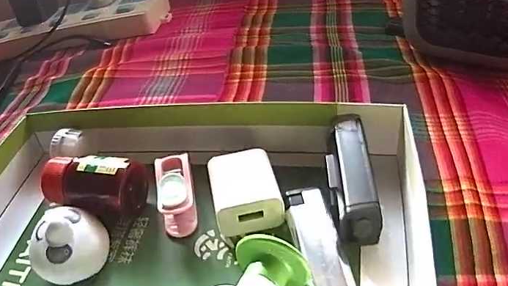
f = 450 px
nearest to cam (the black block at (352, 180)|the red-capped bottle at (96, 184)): black block
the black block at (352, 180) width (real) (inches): 0.8
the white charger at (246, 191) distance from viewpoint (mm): 215
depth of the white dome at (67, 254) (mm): 208
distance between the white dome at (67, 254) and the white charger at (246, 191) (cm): 9.1
